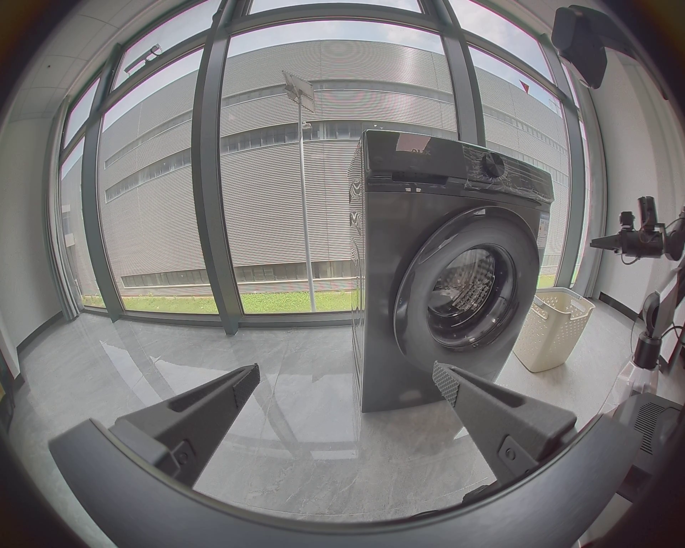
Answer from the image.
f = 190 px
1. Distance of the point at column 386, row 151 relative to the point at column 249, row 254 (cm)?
97.9 centimeters.
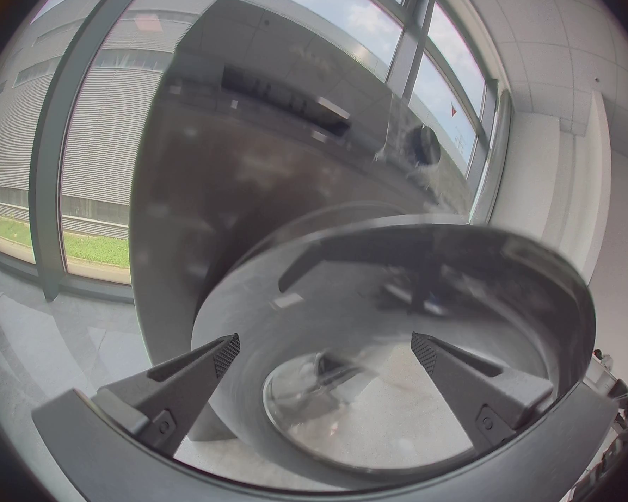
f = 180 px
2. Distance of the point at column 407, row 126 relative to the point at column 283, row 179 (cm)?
17.2 centimeters.
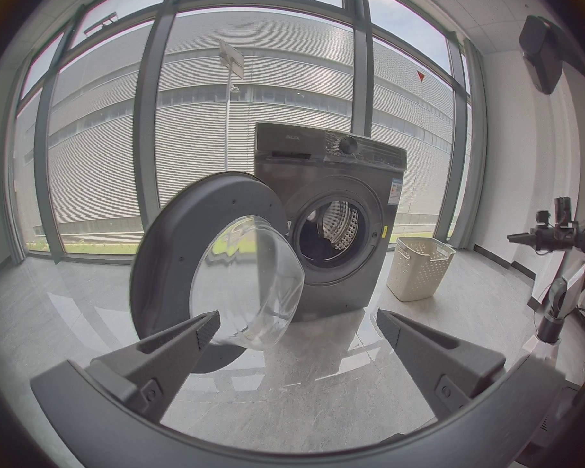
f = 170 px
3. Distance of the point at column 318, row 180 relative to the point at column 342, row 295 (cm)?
54.9 centimeters.
